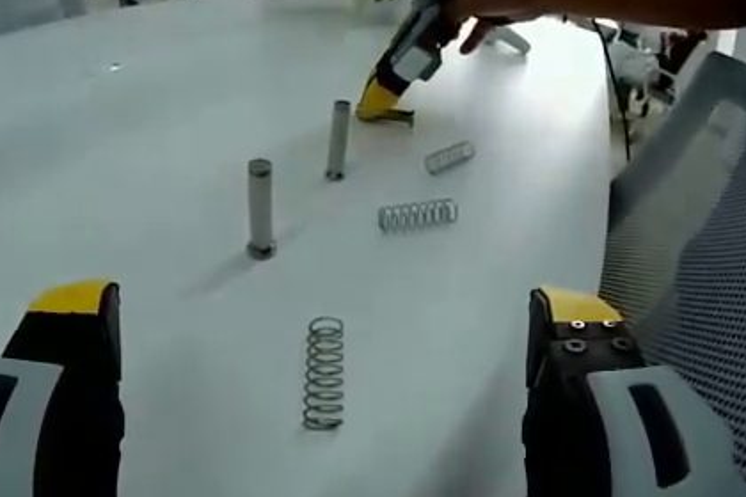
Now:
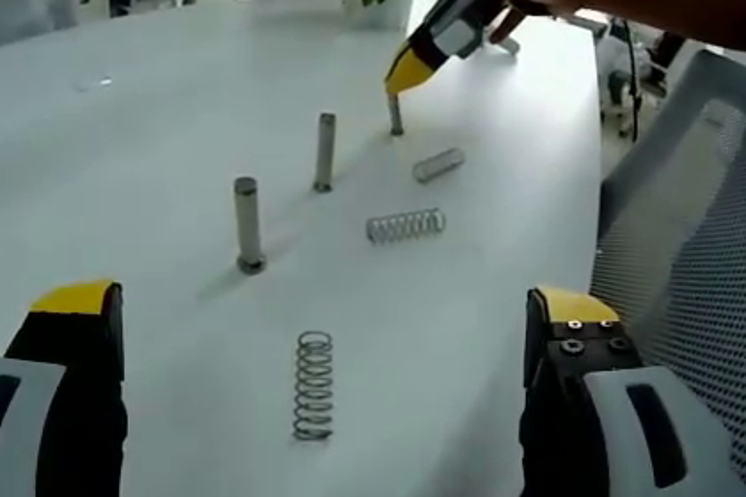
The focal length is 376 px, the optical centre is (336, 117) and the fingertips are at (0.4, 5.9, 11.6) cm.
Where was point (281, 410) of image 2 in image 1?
[290, 400]
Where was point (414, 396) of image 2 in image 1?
[424, 386]
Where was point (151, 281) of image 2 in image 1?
[156, 269]
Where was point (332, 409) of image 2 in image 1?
[342, 397]
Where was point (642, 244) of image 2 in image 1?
[649, 243]
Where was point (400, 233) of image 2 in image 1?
[412, 223]
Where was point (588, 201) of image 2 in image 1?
[597, 200]
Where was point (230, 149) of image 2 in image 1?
[238, 138]
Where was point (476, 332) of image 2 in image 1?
[485, 324]
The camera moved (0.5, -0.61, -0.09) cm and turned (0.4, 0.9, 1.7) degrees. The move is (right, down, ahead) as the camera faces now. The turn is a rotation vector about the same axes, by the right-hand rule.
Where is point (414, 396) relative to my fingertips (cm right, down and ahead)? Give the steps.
In image 1: (424, 386)
Lens distortion: too large to triangulate
Depth ≈ 13.0 cm
Right of the camera ≈ 3.5 cm
Down from the camera ≈ 12.4 cm
Offset = (right, down, depth) - fingertips = (3.5, 12.4, 13.0) - (0.4, 5.9, 11.6) = (3.1, 6.5, 1.4) cm
Between the fingers? no
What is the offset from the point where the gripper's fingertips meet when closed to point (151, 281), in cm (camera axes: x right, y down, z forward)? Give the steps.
In image 1: (156, 269)
Lens distortion: too large to triangulate
Depth ≈ 17.9 cm
Right of the camera ≈ -10.4 cm
Down from the camera ≈ 9.2 cm
Offset = (right, down, depth) - fingertips = (-10.4, 9.2, 17.9) - (0.4, 5.9, 11.6) = (-10.8, 3.3, 6.3) cm
Between the fingers? no
